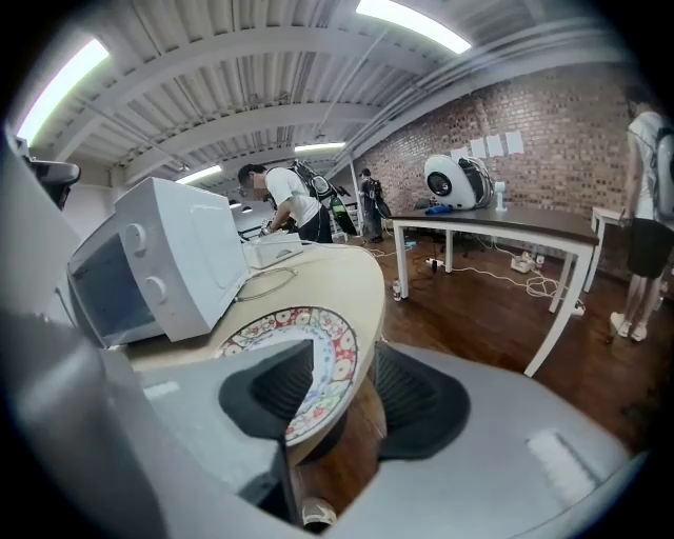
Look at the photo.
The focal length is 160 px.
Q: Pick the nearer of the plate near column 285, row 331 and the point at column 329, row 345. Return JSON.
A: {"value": "point at column 329, row 345"}
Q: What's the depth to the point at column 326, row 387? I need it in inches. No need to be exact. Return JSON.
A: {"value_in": 4}
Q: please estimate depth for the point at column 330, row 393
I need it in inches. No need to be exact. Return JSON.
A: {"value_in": 4}
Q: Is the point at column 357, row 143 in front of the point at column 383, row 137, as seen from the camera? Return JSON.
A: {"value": false}
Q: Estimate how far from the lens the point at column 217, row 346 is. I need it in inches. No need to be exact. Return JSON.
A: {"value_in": 7}
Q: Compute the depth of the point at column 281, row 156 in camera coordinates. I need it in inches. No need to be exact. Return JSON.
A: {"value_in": 138}
